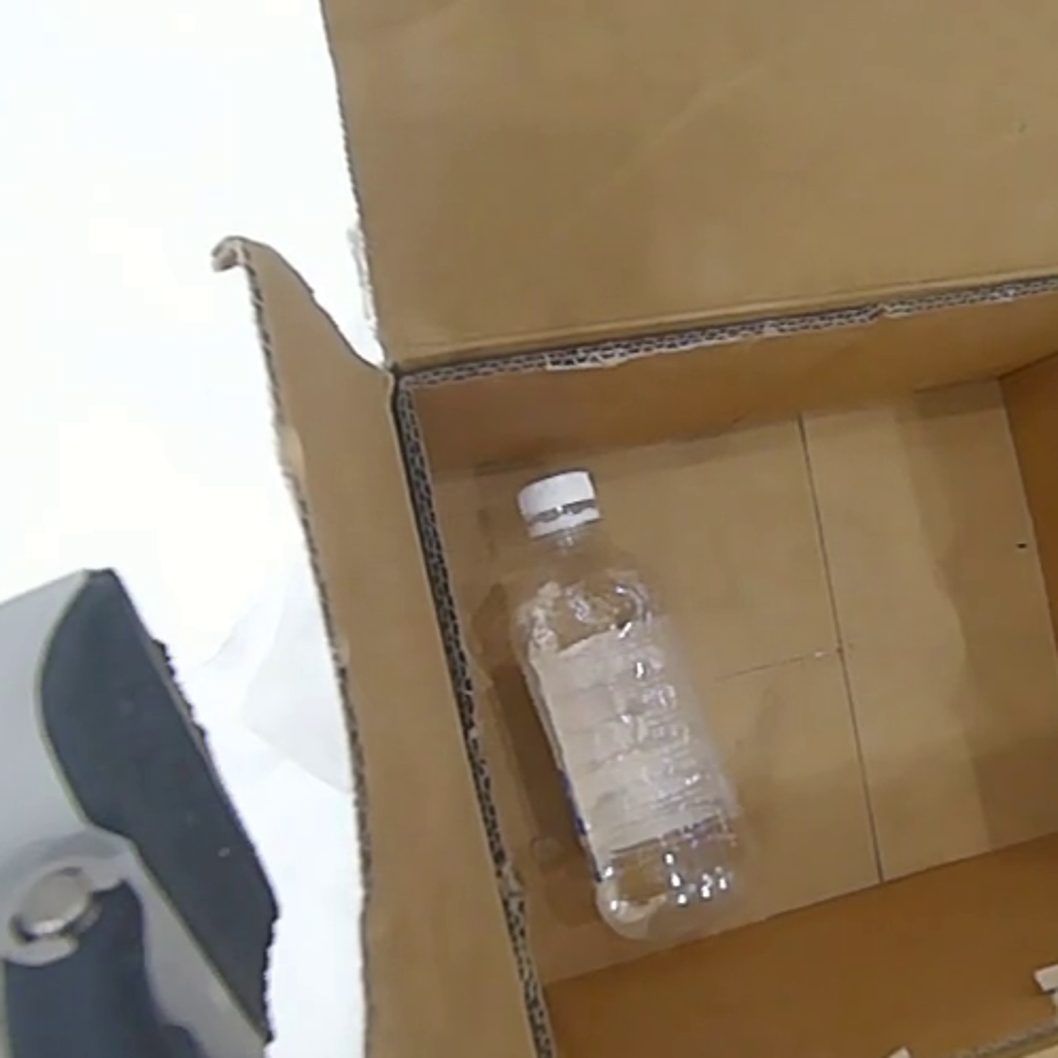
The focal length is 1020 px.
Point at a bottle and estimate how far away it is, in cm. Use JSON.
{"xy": [615, 697], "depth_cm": 40.0}
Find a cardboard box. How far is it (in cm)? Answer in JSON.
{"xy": [850, 198], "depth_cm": 27.3}
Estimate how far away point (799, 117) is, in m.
0.245
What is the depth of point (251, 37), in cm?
41.5
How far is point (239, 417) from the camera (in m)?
0.412
